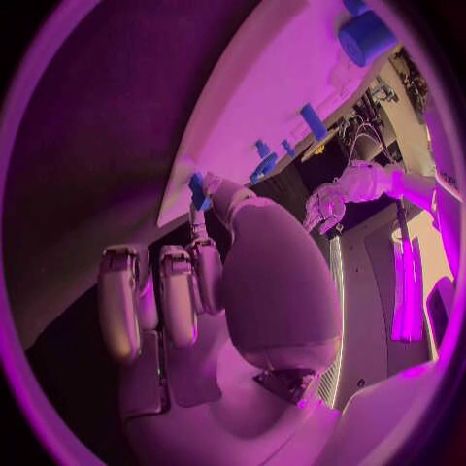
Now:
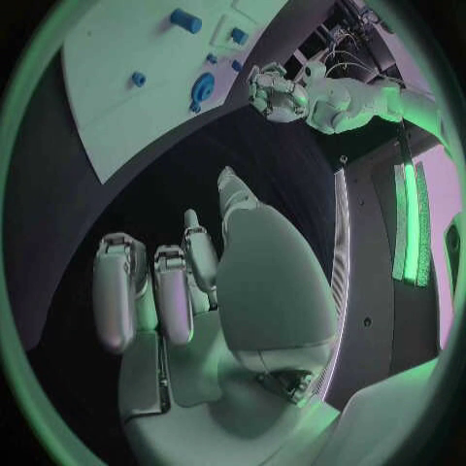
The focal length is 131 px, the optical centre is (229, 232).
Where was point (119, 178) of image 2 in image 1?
[170, 223]
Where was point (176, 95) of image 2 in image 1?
[251, 164]
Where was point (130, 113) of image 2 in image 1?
[222, 167]
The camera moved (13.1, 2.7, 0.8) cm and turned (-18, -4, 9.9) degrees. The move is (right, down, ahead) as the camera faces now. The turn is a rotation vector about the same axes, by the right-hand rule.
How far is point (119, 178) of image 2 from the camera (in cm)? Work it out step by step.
In image 1: (170, 223)
Lens distortion: too large to triangulate
Depth by eye: about 20.7 cm
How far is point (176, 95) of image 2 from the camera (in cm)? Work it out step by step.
In image 1: (251, 164)
Lens distortion: too large to triangulate
Depth by eye: about 18.1 cm
